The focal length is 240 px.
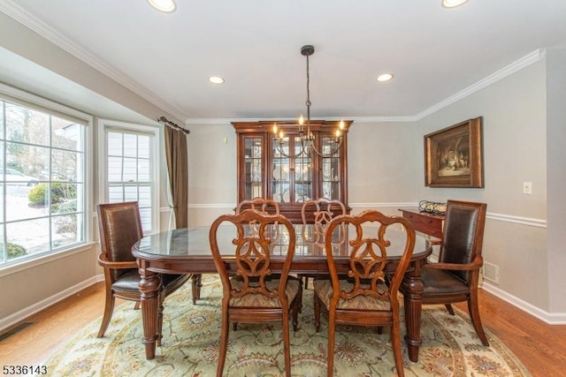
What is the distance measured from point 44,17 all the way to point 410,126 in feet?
14.3

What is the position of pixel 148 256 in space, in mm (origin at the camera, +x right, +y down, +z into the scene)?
(-866, 437, 1517)

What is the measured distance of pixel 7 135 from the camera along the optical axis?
6.82 feet

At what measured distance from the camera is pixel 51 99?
2383 millimetres

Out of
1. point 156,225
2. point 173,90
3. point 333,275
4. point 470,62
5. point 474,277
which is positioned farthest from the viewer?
point 156,225

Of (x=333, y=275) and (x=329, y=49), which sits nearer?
(x=333, y=275)

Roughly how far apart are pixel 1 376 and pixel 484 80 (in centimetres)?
470

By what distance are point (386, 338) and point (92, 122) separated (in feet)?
12.6

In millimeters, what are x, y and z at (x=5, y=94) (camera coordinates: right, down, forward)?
(-2359, -805, 2010)

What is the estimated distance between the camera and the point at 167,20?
1628 mm

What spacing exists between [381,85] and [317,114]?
116 cm

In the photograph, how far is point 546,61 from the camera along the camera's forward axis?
2.02 meters

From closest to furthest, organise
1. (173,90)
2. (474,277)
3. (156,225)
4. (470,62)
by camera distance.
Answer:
1. (474,277)
2. (470,62)
3. (173,90)
4. (156,225)

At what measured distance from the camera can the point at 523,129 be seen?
7.25 ft

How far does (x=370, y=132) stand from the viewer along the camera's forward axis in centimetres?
388

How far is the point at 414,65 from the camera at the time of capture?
2248 millimetres

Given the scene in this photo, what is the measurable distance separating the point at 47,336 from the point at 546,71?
15.2 ft

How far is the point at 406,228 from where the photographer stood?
1282 mm

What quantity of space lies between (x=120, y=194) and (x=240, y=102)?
2.03m

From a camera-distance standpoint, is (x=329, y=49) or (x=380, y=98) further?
(x=380, y=98)

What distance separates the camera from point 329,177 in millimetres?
3697

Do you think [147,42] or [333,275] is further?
[147,42]

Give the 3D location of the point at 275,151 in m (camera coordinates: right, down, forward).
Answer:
(-0.12, -0.57, 3.65)
